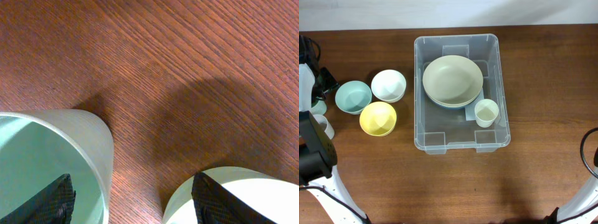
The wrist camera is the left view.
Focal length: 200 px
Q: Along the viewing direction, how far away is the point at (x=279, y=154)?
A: around 167 millimetres
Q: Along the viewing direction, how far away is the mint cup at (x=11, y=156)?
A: around 124 millimetres
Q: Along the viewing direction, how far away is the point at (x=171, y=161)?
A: around 167 millimetres
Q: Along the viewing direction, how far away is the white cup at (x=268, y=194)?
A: around 121 millimetres
